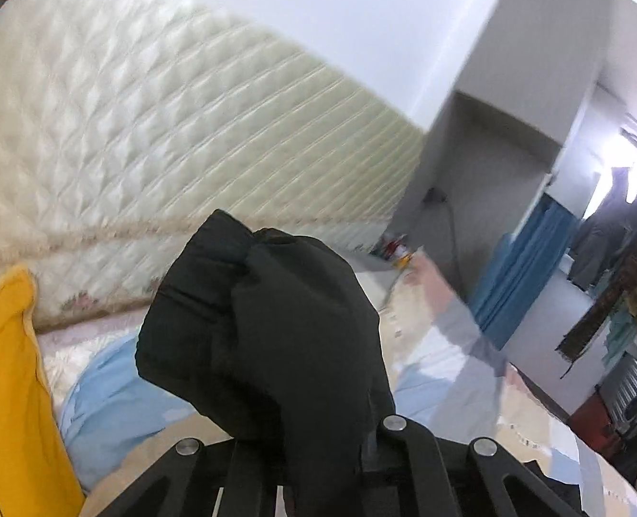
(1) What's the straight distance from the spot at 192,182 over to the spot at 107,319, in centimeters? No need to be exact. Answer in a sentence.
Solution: The straight-line distance between the spot at 192,182 and the spot at 107,319 is 29 cm.
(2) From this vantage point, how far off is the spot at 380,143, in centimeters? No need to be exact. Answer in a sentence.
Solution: Looking through the camera, the spot at 380,143 is about 74 cm away.
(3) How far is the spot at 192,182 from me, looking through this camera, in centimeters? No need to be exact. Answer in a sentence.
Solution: Looking through the camera, the spot at 192,182 is about 43 cm away.
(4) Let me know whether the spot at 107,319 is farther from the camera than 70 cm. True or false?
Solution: false
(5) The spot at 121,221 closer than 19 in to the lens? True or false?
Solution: true
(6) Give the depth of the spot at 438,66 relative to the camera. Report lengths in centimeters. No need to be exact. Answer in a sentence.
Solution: Looking through the camera, the spot at 438,66 is about 89 cm away.
